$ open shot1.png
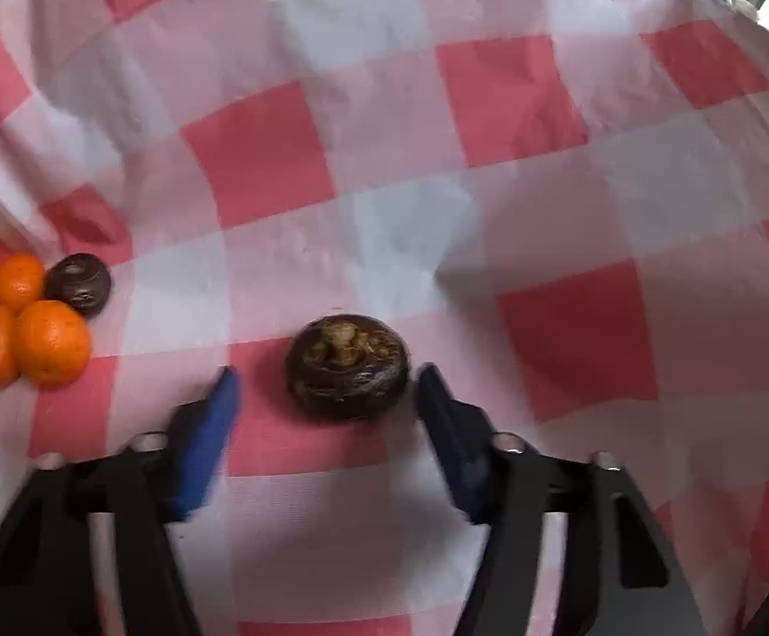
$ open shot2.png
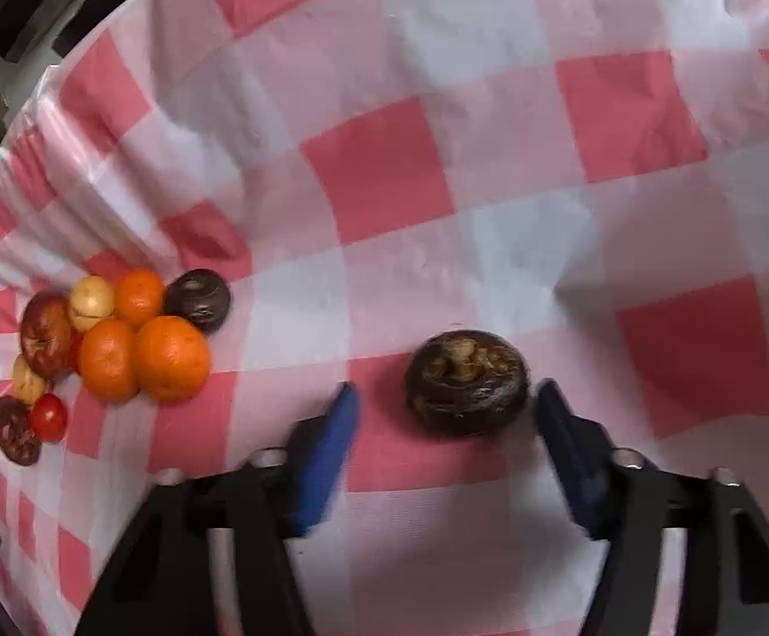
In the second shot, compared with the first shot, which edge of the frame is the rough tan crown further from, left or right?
Left.
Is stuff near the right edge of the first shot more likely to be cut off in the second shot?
Yes.
